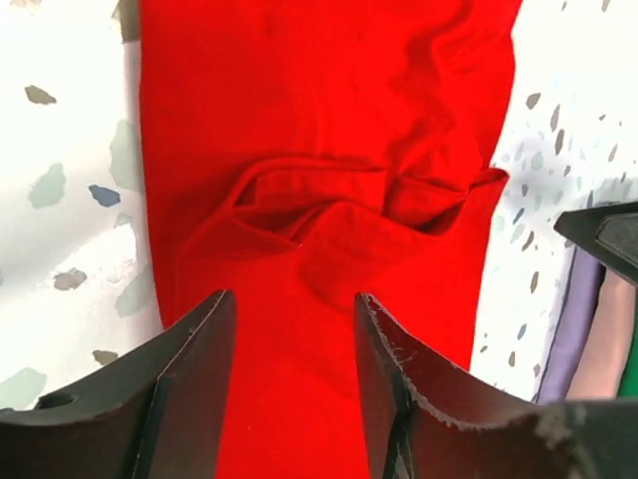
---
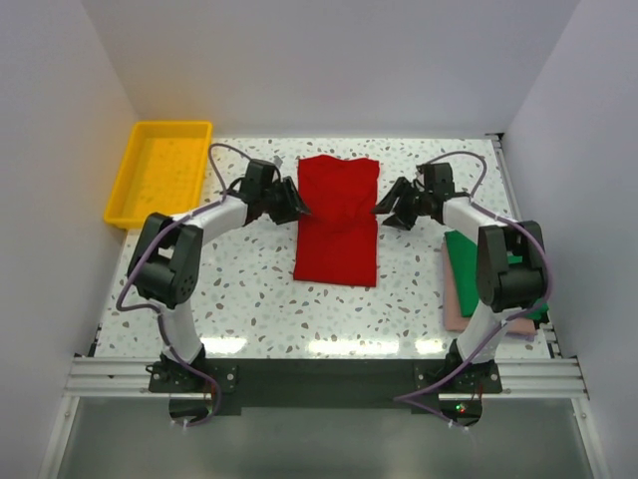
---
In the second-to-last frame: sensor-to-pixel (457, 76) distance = 10.0 inches
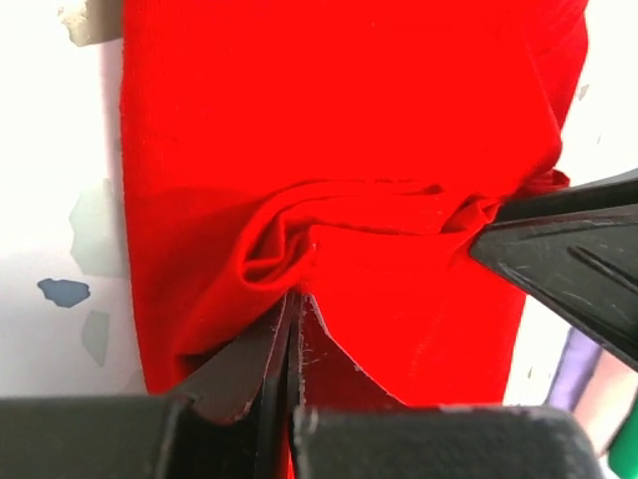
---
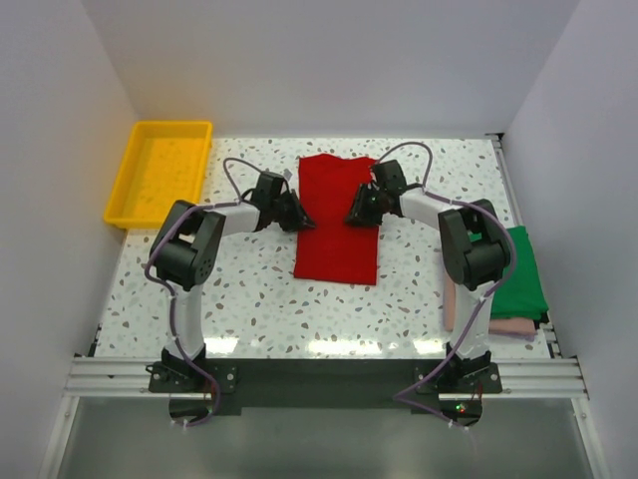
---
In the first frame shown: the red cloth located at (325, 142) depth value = 8.3 inches
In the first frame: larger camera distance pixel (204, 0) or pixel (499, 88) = pixel (499, 88)
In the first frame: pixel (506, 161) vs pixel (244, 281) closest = pixel (244, 281)
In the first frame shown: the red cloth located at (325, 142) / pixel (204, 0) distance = 3.0 inches
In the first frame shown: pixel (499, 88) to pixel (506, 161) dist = 2.5 inches
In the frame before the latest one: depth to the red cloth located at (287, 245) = 5.6 inches
